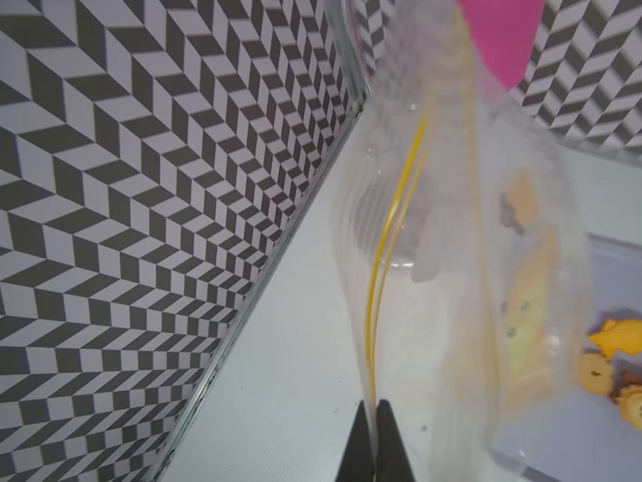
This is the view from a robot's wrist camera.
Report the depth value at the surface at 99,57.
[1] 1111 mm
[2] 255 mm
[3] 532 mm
2

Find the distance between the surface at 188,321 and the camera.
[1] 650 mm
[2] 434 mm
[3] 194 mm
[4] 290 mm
2

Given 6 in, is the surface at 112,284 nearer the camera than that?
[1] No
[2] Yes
1

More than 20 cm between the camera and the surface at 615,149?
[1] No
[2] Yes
2

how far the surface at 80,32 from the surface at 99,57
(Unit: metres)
0.016 m

